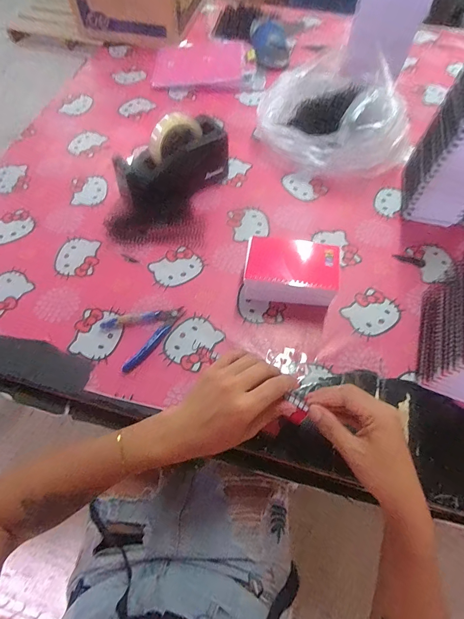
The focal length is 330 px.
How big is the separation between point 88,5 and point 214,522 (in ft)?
4.025

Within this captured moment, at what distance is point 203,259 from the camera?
0.560m

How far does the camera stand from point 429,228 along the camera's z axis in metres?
0.601

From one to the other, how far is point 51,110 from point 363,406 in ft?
2.978

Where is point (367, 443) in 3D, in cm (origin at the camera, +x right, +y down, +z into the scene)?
(13.2, 13.1, 32.0)

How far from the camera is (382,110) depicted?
21.85 inches

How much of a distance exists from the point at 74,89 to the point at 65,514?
919 mm

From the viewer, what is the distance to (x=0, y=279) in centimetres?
54.4

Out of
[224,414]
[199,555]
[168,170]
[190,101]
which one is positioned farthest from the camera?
[190,101]

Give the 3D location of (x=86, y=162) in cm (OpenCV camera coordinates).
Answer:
(-30.0, -30.3, 67.7)

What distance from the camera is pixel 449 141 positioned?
1.584 ft

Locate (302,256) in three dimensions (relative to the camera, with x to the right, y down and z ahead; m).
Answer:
(0.103, -0.078, 0.481)

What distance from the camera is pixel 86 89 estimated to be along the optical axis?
2.678 feet

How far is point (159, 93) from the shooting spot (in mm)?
802

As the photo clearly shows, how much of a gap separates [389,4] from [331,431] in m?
0.814

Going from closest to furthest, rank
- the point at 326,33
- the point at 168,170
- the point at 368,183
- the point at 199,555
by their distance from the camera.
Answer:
the point at 199,555 → the point at 168,170 → the point at 368,183 → the point at 326,33

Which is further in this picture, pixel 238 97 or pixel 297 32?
pixel 297 32

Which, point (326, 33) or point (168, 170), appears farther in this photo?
point (326, 33)

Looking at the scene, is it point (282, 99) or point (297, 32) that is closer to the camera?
point (282, 99)

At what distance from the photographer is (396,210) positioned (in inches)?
24.11

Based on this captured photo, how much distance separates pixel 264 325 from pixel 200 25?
967 mm

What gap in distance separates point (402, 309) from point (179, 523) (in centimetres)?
48.1

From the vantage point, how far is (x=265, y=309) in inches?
20.24
